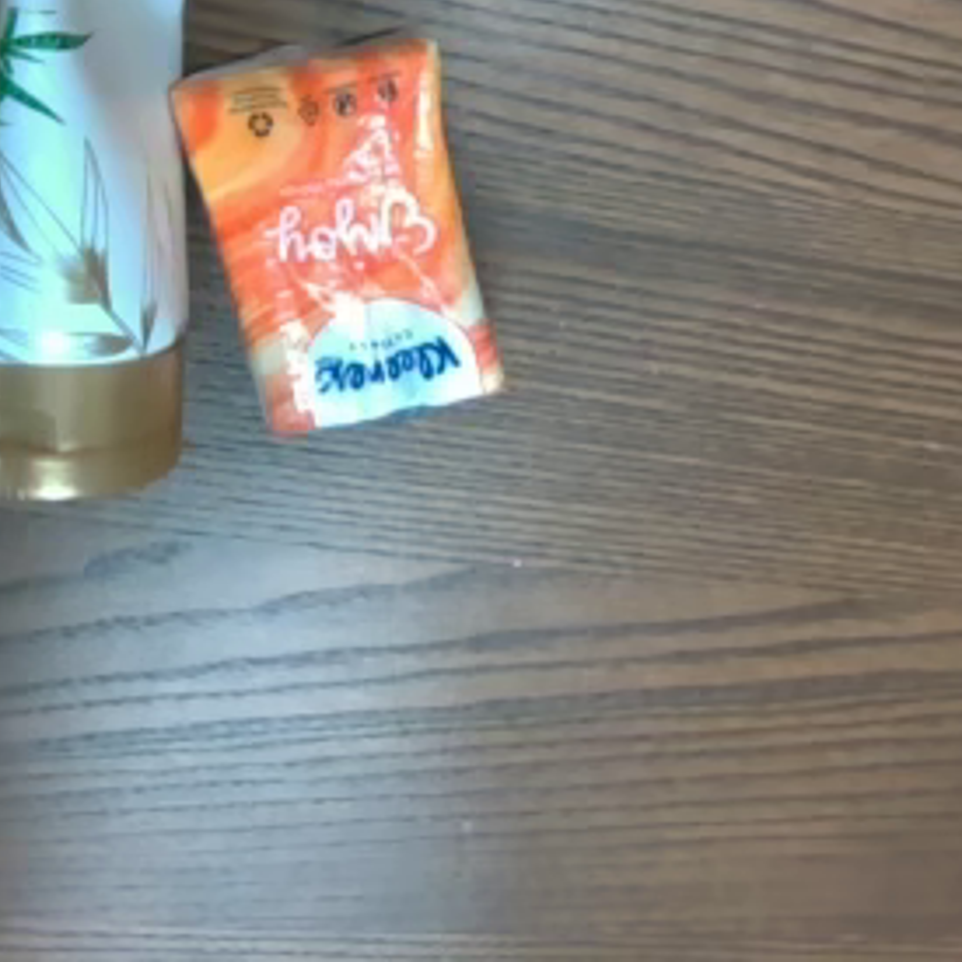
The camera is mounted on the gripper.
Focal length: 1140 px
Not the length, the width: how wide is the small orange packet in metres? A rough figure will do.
The width across the small orange packet works out to 0.05 meters.
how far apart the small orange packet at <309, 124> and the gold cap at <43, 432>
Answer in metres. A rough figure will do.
The 3D distance between the small orange packet at <309, 124> and the gold cap at <43, 432> comes to 0.07 meters.
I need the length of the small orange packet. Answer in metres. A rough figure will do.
The span of the small orange packet along its longest direction is 0.08 meters.
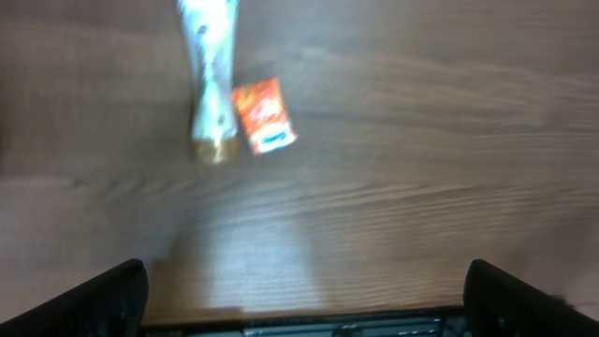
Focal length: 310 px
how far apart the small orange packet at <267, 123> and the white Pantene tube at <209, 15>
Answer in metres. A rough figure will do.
The 3D distance between the small orange packet at <267, 123> and the white Pantene tube at <209, 15> comes to 0.12 meters.
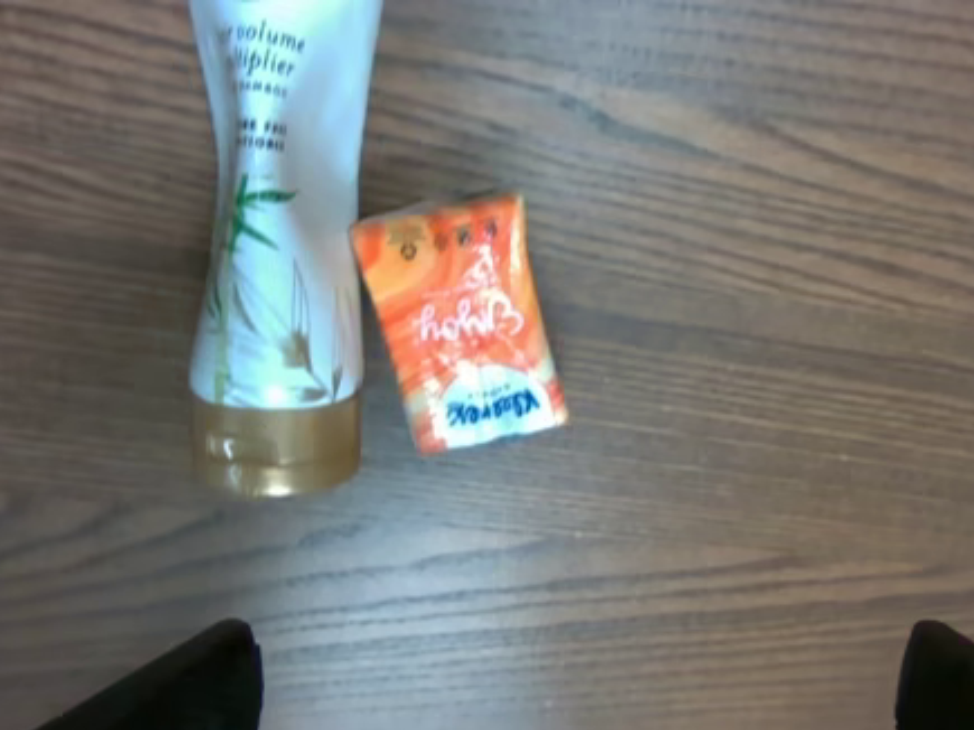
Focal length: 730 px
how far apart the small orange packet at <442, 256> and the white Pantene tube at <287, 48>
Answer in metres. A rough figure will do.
The 3D distance between the small orange packet at <442, 256> and the white Pantene tube at <287, 48> comes to 0.07 meters.
